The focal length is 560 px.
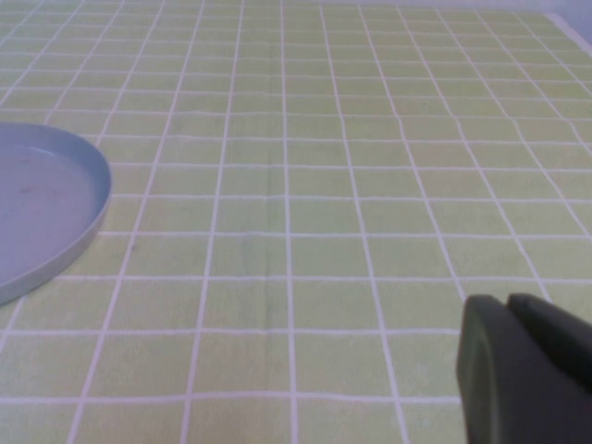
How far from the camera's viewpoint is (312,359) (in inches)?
11.66

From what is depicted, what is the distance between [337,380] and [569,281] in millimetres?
169

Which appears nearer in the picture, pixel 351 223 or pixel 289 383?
pixel 289 383

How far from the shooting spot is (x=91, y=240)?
0.358 meters

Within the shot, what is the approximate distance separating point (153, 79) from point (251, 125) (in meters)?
0.129

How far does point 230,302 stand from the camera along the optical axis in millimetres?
326

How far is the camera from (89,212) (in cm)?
38.2

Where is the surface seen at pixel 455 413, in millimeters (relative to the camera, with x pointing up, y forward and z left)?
(-87, 275, -78)

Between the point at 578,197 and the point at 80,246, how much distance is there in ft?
1.161

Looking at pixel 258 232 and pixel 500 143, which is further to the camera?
pixel 500 143

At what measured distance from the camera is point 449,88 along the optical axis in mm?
561

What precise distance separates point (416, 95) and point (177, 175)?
0.257 meters

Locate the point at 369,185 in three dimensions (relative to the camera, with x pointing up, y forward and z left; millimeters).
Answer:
(37, 424, -57)

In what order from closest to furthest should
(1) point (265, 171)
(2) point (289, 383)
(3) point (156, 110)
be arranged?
(2) point (289, 383) < (1) point (265, 171) < (3) point (156, 110)

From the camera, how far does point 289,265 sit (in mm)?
351

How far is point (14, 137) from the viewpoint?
0.438m

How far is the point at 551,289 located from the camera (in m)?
0.345

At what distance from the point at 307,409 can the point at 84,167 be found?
0.840 ft

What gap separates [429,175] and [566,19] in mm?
456

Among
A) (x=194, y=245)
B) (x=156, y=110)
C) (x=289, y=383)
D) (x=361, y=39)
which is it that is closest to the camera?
(x=289, y=383)

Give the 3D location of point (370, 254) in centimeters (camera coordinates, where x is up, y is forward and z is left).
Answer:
(-1.3, 36.3, -4.9)

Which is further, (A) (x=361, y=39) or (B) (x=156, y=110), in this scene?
(A) (x=361, y=39)

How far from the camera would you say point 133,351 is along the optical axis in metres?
0.295
